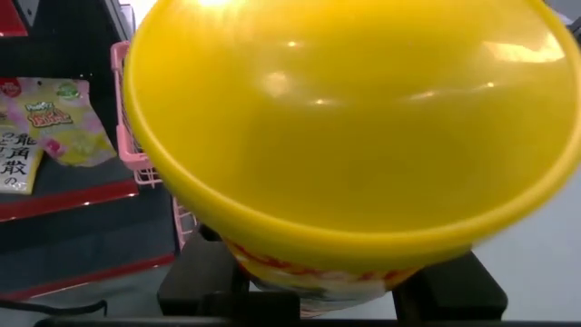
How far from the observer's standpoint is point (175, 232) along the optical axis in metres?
1.018

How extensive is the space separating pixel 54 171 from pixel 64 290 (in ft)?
1.772

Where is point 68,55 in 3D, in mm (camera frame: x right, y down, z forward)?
(-516, -256, 701)

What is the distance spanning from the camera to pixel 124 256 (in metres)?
0.966

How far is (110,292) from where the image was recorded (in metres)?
0.998

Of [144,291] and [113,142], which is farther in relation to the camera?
[144,291]

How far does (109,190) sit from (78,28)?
1.191 ft

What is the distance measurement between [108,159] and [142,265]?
0.443 m

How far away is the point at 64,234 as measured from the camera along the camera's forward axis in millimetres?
971

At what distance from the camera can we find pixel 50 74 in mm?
718

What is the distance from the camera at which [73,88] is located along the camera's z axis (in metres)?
0.566

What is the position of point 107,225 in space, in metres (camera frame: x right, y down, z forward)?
(-0.605, 0.203, 1.001)

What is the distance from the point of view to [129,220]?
40.05 inches

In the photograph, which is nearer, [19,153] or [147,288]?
[19,153]

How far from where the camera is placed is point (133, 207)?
1.038 meters

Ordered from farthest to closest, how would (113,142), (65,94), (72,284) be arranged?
(72,284) → (113,142) → (65,94)

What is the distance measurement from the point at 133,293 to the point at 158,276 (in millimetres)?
90
